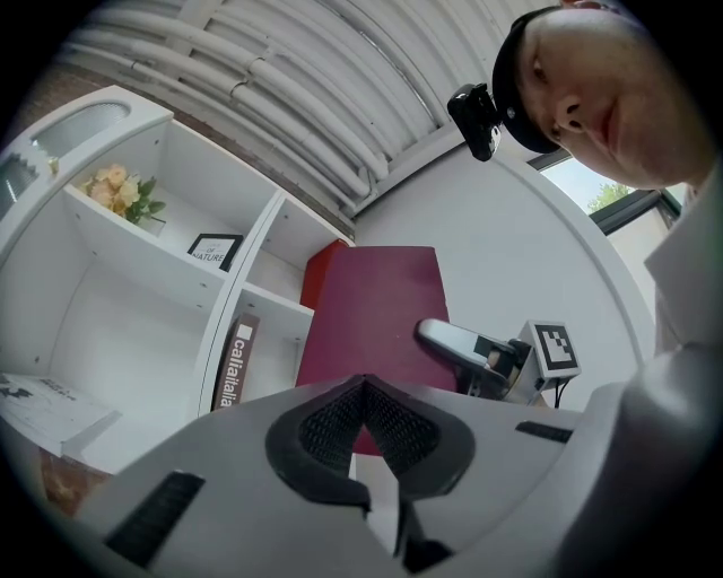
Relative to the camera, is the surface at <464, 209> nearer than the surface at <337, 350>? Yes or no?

no

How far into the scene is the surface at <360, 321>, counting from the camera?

around 190 mm

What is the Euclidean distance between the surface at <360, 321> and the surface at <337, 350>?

around 42 mm

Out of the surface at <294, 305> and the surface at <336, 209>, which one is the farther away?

the surface at <336, 209>

